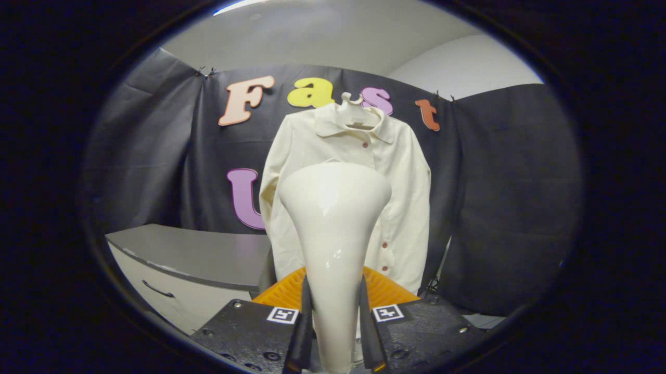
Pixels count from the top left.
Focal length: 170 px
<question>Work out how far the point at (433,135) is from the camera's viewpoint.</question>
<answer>86.6cm</answer>
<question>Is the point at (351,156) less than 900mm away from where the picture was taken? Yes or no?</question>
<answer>yes</answer>
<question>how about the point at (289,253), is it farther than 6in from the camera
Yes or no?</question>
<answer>yes</answer>
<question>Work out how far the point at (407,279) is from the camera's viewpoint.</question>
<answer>38.3cm</answer>
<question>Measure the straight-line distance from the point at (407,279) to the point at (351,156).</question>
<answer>40.3cm</answer>
